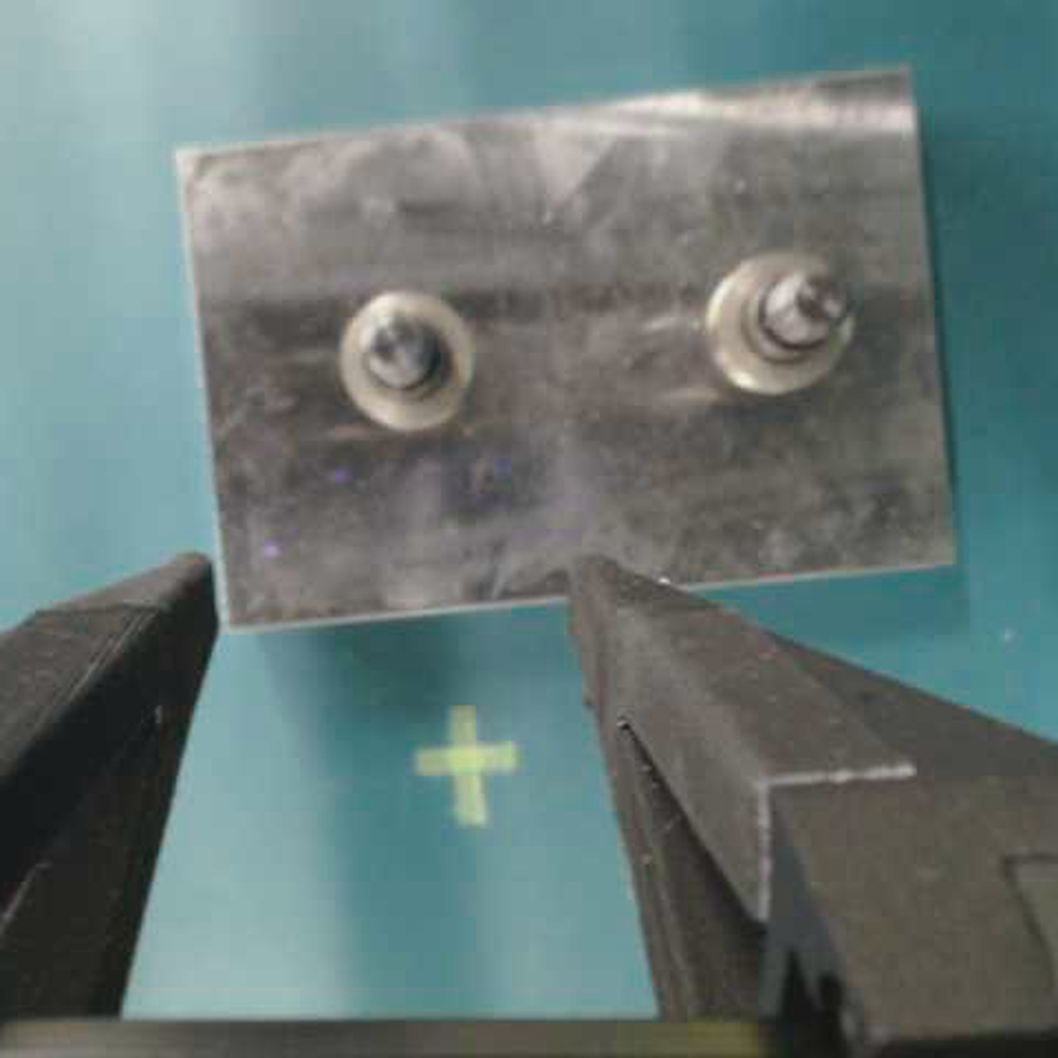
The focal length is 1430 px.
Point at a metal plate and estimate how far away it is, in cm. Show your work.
Position in the image: (578, 230)
Edge pixels: (207, 384), (933, 315)
Apparent span = √((933 − 207)² + (384 − 315)²) = 729 px
Real span ≈ 14.8 cm
Depth = focal length × real span ÷ apparent span = 1430 × 14.8 ÷ 729 = 29.0 cm
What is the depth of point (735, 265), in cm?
29.0
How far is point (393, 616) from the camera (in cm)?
29.6
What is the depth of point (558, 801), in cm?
31.7
